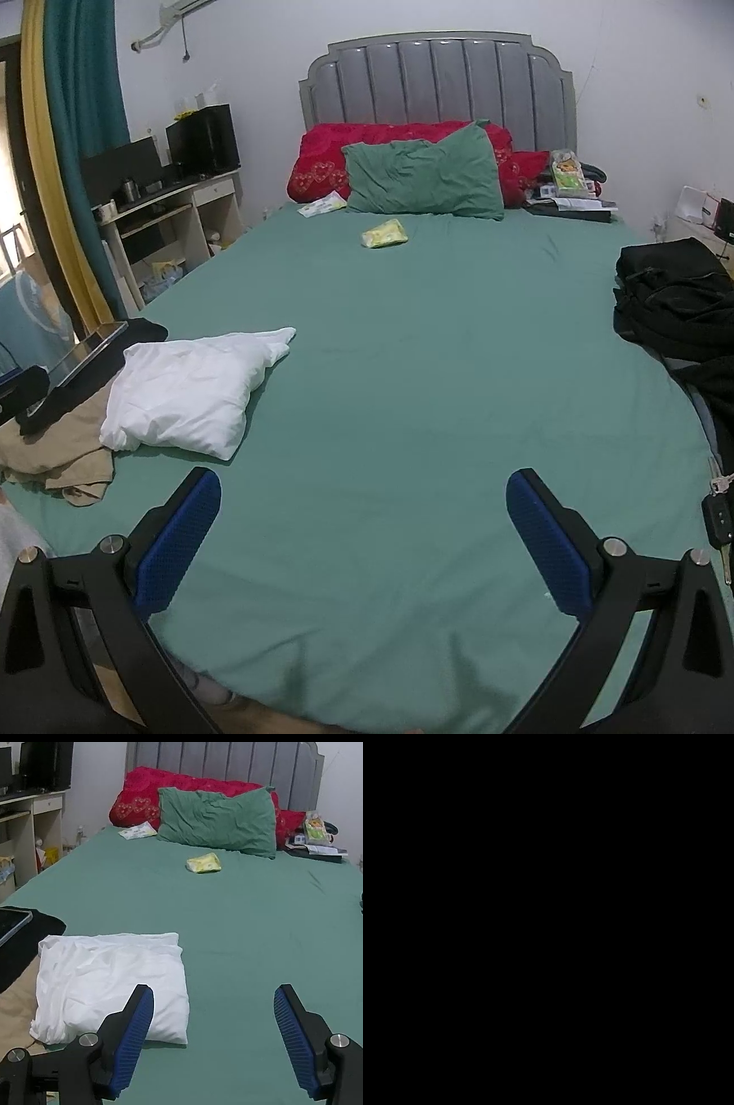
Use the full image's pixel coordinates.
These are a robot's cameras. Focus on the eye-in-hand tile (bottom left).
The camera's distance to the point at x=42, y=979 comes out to 33 centimeters.
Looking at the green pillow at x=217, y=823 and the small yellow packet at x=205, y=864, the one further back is the green pillow.
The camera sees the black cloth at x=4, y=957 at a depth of 33 centimeters.
